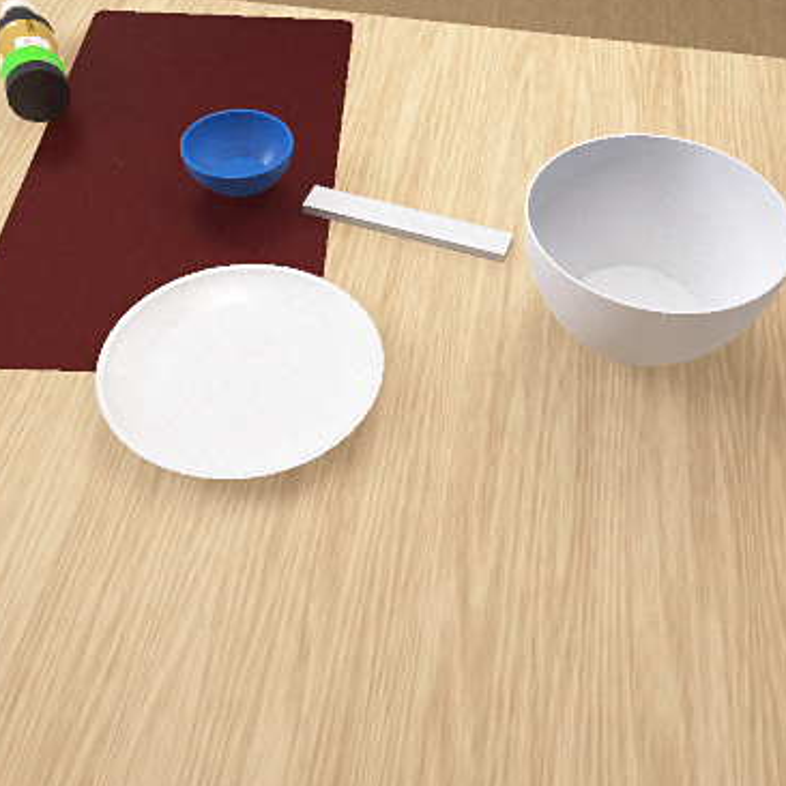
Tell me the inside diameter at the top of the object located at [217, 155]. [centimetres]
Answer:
8.2
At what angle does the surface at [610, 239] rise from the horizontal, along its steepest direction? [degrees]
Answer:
54
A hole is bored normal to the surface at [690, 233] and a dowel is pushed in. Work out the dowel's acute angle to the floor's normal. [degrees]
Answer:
60
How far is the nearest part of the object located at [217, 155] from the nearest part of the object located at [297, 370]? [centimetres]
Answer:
7.2
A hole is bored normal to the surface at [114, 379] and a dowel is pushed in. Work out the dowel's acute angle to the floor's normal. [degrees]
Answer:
27
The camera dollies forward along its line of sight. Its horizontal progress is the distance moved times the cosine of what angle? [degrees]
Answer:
50
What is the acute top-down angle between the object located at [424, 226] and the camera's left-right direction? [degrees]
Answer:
20
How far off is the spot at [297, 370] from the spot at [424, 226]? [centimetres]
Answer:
16.7
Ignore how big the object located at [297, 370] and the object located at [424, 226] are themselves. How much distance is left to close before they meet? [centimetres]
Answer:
7.5
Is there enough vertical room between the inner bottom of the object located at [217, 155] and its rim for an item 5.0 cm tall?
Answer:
no
